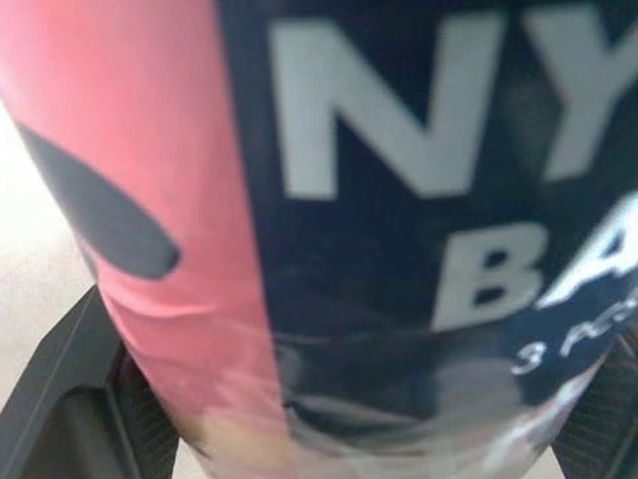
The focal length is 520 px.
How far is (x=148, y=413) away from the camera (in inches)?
2.60

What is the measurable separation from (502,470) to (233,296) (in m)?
0.041

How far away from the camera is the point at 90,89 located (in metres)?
0.043

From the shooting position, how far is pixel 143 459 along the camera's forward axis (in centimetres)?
6.7

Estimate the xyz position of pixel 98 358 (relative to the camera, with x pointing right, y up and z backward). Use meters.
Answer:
(-0.026, -0.014, -0.061)

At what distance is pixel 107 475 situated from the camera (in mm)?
63

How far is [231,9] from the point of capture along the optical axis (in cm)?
3.7

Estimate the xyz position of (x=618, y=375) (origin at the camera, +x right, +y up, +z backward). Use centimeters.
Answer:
(3.6, -1.6, -6.3)

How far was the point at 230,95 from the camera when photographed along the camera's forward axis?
0.135 feet

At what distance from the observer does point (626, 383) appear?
0.203 ft

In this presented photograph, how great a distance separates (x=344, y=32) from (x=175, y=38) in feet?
0.043

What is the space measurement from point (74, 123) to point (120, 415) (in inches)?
1.40

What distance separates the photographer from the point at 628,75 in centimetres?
4.2

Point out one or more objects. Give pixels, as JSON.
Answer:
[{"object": "tube", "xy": [406, 156]}]
